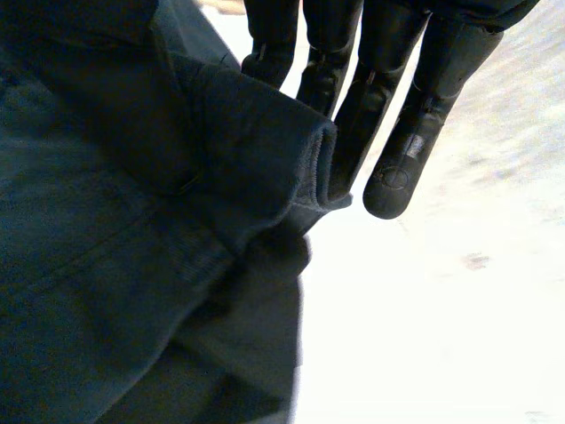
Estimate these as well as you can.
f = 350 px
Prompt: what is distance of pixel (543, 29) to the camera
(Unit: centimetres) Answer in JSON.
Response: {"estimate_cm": 44.2}

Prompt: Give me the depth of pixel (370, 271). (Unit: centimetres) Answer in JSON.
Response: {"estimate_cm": 37.7}

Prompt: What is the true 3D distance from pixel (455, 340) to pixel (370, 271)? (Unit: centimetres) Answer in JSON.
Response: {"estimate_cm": 15.7}

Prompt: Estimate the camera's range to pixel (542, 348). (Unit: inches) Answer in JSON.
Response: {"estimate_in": 17.2}

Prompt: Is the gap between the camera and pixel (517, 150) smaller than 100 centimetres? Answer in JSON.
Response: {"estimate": true}

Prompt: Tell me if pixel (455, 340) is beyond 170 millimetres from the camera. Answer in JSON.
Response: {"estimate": true}

